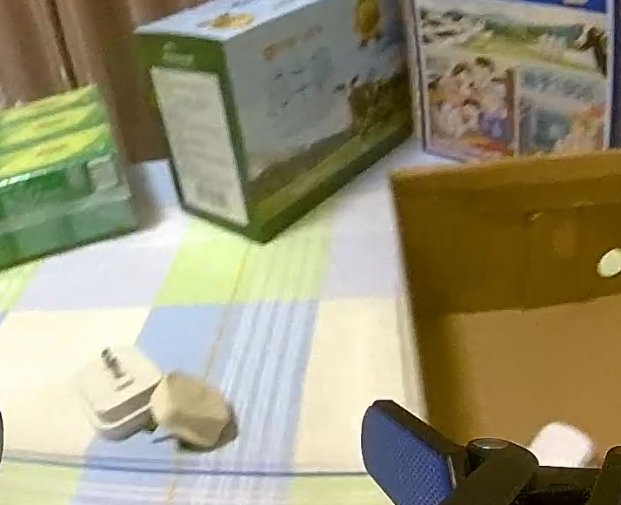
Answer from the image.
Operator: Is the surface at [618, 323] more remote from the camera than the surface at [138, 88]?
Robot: No
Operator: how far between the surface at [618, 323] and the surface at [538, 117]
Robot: Approximately 23.1 cm
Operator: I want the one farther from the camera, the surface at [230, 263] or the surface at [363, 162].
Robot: The surface at [363, 162]
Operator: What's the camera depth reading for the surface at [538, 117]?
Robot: Approximately 60.9 cm
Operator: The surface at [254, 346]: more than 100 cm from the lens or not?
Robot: No
